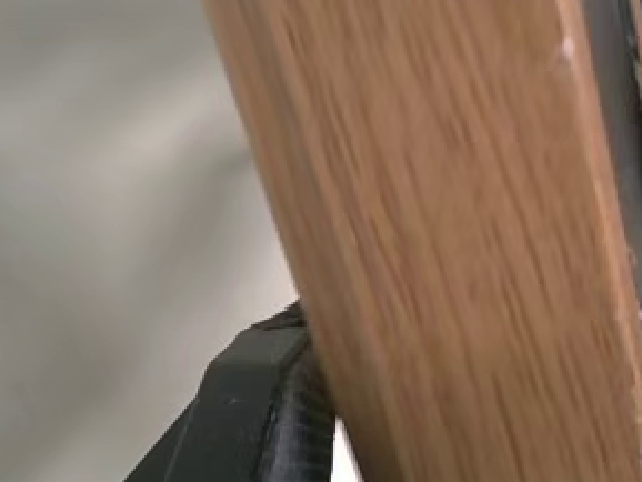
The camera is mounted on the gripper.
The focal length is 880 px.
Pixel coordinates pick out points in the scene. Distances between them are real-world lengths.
### How far would I have to move to get from point (467, 425) to point (321, 392) in a straight line? No need to be exact. Tell me briefly.
Close to 23 millimeters.

### How much distance separates the camera from point (538, 294)? No need to be exact. Tell me briefly.
The depth is 66 millimeters.

### Is distance camera to point (321, 392) smaller than 42 millimeters?
No.

### Please compare point (536, 201) and point (76, 260) and say which is nearer to the camera. Tell me briefly.
Point (536, 201), it seems.

### Distance from camera: which is greater, point (7, 245) or point (292, 467)? Tell me briefly.
Point (7, 245) is the more distant one.

### What's the distance to point (467, 425) from the camera position? No need to be exact. Tell me briefly.
Looks like 71 millimeters.

### Please estimate how far point (76, 260) lies from point (292, 467). No need to be exact. Tell me briefly.
Just about 166 millimeters.

